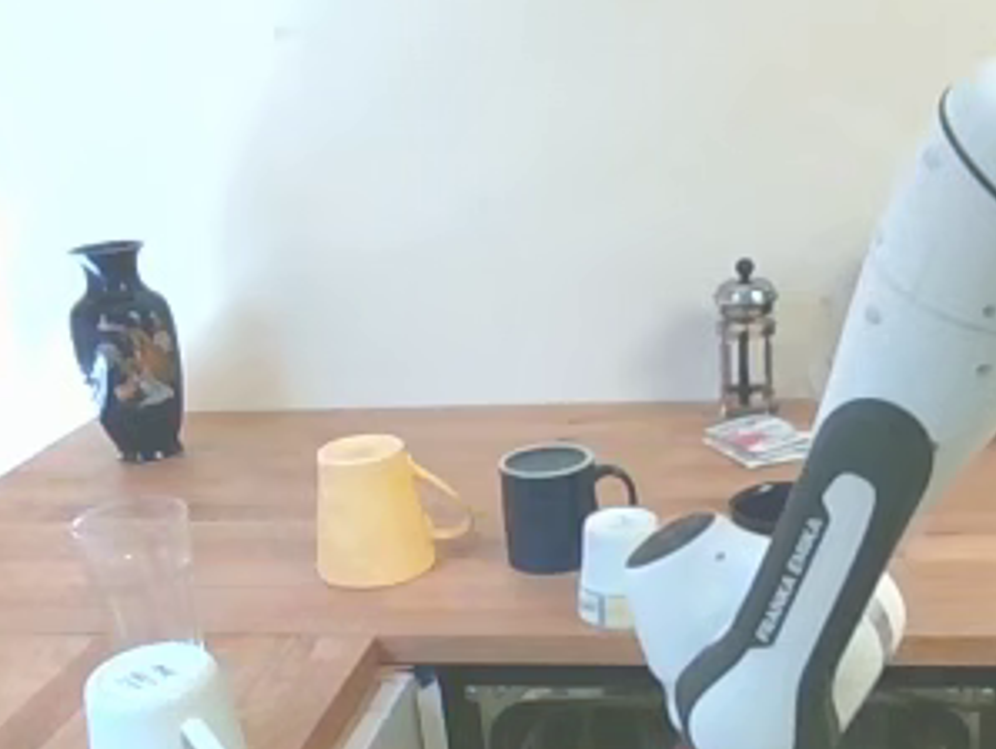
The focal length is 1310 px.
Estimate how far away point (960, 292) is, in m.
0.632
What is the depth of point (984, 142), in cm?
60.2
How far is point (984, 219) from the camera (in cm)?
61.1
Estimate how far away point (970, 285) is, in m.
0.628
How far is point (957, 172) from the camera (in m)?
0.614
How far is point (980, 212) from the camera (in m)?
0.611
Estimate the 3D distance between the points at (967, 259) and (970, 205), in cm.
2.5
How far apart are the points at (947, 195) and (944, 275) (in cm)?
3.7
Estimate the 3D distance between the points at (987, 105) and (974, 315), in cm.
9.6
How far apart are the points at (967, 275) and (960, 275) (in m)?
0.003
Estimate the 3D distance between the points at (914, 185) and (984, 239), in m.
0.050
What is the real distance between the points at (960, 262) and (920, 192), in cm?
4.1
